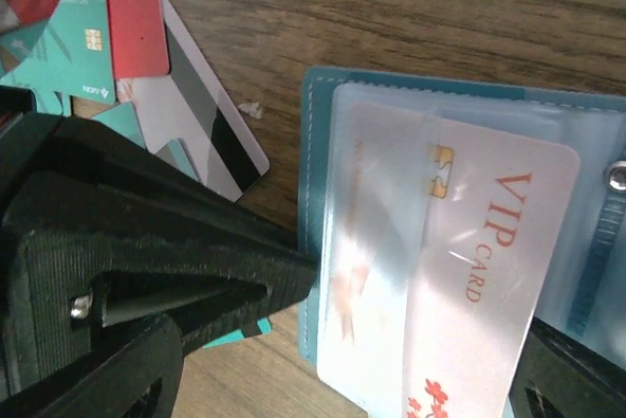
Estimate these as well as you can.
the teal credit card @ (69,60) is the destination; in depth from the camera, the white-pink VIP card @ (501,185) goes farther
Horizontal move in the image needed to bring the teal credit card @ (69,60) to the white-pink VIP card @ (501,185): right.
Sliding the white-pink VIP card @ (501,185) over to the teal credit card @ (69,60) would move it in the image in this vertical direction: up.
